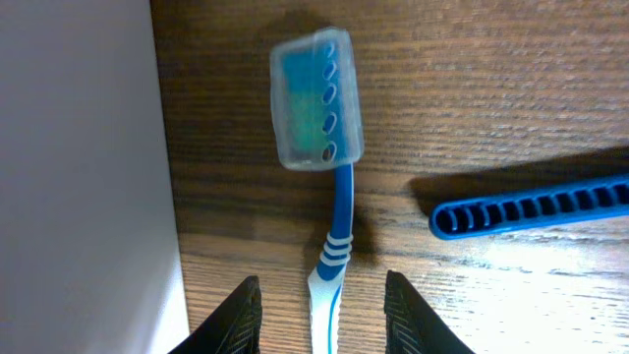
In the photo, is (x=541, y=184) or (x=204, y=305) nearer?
(x=541, y=184)

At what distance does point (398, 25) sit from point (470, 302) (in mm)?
91

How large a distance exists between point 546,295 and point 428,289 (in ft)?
0.117

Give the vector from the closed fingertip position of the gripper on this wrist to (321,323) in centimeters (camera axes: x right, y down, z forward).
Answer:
(0.4, 1.7, 1.6)

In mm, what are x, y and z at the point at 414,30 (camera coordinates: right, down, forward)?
(30, -43, 94)

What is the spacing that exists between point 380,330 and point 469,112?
3.13 inches

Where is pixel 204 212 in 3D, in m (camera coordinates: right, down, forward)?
(-0.039, 0.014, 0.117)

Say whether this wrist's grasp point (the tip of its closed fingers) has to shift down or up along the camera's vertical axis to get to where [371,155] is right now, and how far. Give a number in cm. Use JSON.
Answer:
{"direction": "up", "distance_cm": 4.1}

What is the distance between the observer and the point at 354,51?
97 millimetres

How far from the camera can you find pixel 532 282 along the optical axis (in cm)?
10.0

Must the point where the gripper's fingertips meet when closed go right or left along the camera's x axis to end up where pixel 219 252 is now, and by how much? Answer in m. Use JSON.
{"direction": "left", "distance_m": 0.034}

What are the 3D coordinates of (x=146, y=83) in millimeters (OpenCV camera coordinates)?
(-52, -29, 100)

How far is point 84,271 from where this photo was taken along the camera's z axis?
74mm

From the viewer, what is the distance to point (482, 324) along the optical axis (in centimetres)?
10.6

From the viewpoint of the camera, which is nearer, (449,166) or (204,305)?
(449,166)

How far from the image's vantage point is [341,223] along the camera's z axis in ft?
0.338

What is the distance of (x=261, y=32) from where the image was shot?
10.1 centimetres

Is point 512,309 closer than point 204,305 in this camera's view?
Yes

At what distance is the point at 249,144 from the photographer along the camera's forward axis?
10.9 cm

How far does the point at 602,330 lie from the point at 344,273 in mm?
82

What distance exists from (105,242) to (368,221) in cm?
7.6

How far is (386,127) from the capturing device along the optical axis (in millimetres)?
100

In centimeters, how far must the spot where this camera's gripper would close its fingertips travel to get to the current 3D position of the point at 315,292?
1.3

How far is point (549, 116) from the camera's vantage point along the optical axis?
0.091 meters

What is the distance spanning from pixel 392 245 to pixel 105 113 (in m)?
0.092
